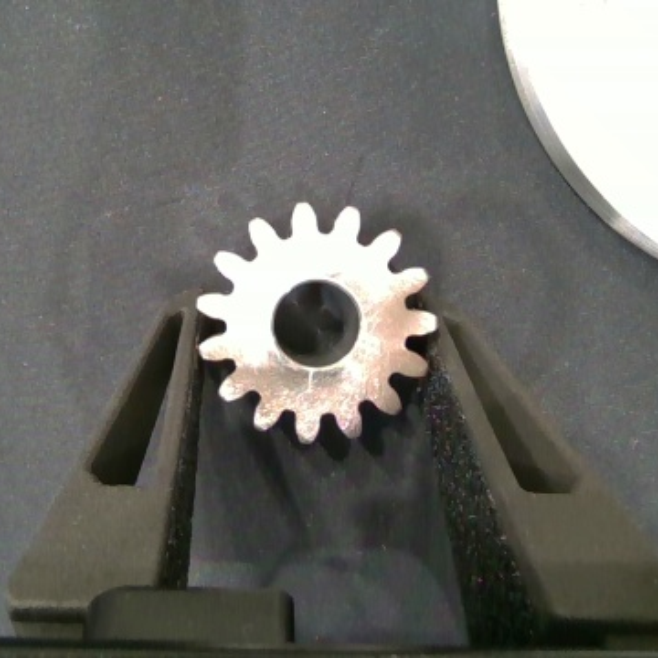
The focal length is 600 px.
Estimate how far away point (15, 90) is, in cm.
12.5
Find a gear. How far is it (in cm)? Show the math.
Pixel: (307, 382)
Edge pixels: (228, 325), (434, 317)
Size in the image = √((434 - 228)² + (325 - 317)²) = 206 px
Physical size ≈ 3.8 cm
Depth = focal length × physical size / size in the image = 600 × 3.8 / 206 = 11.1 cm
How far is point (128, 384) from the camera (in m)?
0.095
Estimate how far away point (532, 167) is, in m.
0.125
